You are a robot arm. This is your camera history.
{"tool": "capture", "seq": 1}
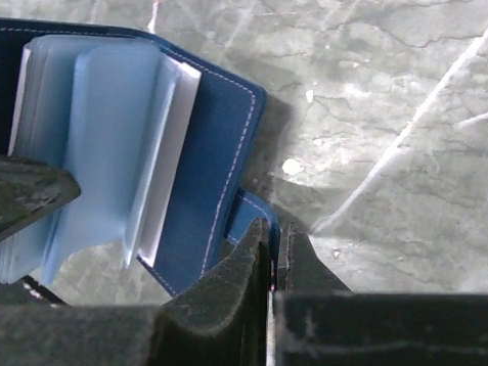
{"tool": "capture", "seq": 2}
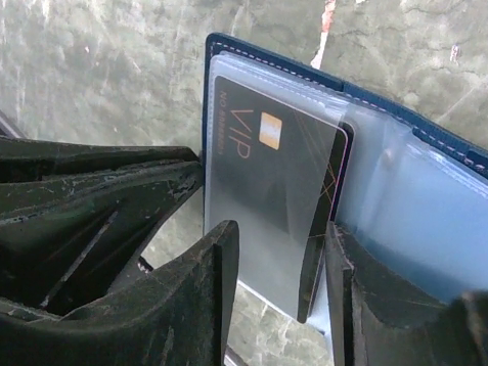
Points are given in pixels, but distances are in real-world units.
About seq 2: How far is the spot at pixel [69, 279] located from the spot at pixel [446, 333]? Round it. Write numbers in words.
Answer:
Six inches
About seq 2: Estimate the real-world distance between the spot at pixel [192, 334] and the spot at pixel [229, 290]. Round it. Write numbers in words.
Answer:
Two inches
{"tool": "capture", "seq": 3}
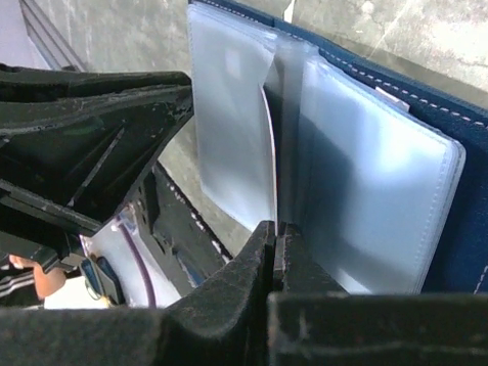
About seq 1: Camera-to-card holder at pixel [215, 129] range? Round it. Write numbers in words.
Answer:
Seven inches
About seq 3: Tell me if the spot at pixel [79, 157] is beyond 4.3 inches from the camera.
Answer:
Yes
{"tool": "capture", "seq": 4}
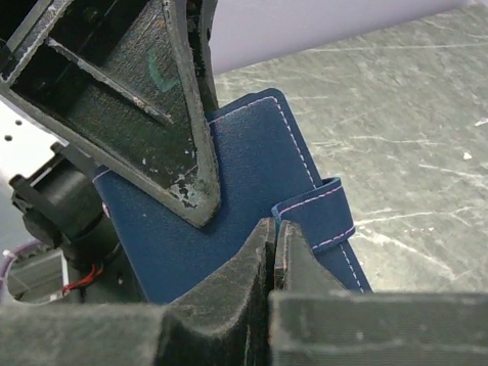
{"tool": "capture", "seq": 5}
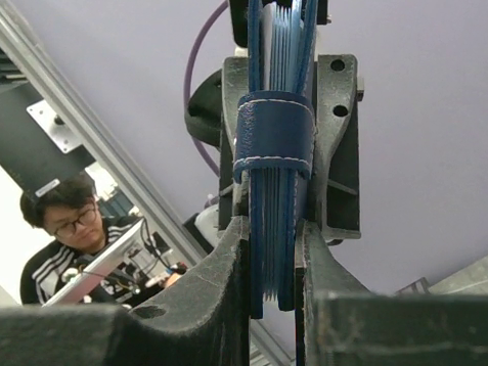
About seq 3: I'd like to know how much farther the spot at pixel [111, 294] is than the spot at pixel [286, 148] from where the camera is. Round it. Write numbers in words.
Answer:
Twenty-two inches
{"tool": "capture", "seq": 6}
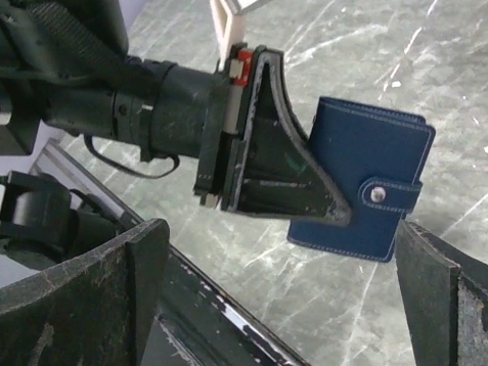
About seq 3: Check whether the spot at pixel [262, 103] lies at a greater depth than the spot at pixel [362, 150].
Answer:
Yes
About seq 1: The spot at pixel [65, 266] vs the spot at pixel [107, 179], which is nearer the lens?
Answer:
The spot at pixel [107, 179]
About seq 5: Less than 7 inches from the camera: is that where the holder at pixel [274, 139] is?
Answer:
Yes
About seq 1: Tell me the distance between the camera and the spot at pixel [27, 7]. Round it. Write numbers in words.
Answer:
Ten inches
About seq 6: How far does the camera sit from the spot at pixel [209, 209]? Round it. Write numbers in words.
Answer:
Twenty inches
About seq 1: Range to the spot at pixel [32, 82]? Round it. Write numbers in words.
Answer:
Six inches
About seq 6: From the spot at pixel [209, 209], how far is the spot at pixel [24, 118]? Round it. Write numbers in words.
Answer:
Ten inches
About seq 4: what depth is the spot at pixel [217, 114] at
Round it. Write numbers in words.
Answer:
Six inches
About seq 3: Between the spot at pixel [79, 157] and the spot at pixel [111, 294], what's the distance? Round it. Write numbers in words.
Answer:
Twenty-two inches
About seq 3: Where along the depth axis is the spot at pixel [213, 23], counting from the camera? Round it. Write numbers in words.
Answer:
Seven inches
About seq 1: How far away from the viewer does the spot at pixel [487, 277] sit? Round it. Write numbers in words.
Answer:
Five inches
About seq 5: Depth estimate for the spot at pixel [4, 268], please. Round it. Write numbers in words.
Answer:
One hundred twenty-eight inches
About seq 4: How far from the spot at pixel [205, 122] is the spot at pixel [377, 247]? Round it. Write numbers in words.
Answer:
Sixteen inches
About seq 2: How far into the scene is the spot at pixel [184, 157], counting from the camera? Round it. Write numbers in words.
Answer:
Eight inches
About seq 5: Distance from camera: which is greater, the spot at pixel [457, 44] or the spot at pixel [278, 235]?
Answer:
The spot at pixel [457, 44]
